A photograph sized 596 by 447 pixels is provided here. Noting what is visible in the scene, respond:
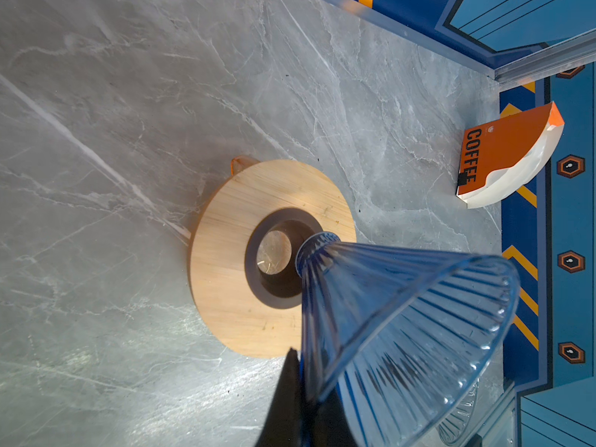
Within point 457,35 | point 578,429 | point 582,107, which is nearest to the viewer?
point 457,35

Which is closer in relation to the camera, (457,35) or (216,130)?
(216,130)

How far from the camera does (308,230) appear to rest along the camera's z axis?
175 mm

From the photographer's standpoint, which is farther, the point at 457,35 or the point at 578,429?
the point at 578,429

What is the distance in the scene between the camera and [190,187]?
227 mm

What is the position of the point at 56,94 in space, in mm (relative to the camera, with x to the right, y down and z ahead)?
(-167, -84, 179)

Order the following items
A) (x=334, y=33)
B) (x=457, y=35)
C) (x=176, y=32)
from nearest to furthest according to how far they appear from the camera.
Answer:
(x=176, y=32), (x=334, y=33), (x=457, y=35)

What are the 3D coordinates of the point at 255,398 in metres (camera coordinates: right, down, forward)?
(-0.044, 0.170, 0.267)

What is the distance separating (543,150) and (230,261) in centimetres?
50.6

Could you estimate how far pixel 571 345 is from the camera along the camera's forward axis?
1.842ft

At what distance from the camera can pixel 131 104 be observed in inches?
7.95

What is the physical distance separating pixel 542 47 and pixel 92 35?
2.554 ft

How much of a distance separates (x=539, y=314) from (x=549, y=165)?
0.33m

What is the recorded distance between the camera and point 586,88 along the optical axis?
0.50 m

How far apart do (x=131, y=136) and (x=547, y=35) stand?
729mm

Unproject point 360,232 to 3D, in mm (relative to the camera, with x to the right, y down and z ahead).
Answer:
(85, 11, 340)

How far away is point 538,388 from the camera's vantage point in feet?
2.04

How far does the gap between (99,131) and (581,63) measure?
0.82 meters

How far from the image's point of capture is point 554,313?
579mm

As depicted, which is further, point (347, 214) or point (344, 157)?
point (344, 157)

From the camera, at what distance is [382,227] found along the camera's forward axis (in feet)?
1.20

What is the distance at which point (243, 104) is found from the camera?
0.818ft

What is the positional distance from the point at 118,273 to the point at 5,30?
164 millimetres
